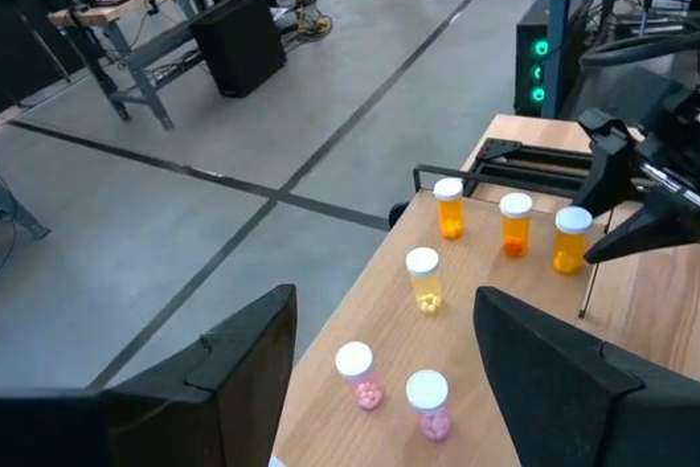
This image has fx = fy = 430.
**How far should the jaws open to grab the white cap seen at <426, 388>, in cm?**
That'd be about 2.6 cm.

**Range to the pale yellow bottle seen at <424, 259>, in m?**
I'd say 0.352 m.

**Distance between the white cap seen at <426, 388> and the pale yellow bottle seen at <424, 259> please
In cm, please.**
Around 11.1 cm, point to point.

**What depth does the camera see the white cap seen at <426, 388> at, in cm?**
Roughly 27.3 cm from the viewpoint.

